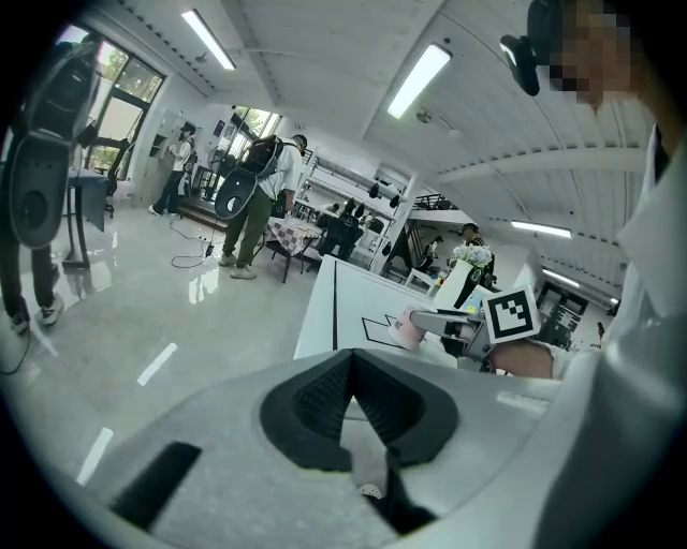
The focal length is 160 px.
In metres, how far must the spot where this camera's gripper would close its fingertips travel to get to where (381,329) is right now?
0.219

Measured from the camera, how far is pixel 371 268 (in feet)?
11.627

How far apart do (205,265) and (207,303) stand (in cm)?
68.6

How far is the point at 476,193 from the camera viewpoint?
292.0cm

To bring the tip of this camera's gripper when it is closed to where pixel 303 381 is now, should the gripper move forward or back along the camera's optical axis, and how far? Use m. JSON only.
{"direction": "back", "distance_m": 0.036}

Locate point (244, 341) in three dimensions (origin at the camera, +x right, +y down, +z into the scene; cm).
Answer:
(-71.6, 48.8, 93.8)

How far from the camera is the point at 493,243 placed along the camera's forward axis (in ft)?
13.033

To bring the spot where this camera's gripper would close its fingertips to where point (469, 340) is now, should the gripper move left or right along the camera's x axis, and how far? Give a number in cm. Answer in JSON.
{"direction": "right", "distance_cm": 17.0}

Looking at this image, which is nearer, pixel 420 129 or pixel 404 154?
pixel 420 129

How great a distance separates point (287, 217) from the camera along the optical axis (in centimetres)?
192.6

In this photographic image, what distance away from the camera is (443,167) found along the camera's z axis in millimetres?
2753

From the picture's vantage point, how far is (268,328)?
1158mm

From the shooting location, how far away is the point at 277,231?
5.588 feet

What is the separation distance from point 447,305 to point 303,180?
2.737m

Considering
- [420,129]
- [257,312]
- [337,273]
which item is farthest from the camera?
[420,129]

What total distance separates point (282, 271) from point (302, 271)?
12.61 inches

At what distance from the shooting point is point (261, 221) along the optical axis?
4.677 ft

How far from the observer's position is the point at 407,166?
119.73 inches

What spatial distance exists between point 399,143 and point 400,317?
3.658m

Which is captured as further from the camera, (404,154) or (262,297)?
(404,154)

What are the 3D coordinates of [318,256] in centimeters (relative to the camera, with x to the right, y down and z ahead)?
(-53.8, -22.9, 276.1)

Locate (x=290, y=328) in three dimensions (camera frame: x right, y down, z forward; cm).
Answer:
(-49.4, 49.2, 126.7)

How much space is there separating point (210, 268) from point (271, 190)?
1075 millimetres

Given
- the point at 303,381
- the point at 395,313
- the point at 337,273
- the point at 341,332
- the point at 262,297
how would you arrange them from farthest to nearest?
1. the point at 262,297
2. the point at 337,273
3. the point at 395,313
4. the point at 341,332
5. the point at 303,381

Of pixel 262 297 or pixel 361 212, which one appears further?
pixel 361 212

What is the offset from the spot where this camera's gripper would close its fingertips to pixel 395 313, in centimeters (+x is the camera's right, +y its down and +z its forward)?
(11.4, 6.3, 30.4)

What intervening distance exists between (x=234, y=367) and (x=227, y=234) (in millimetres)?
1408
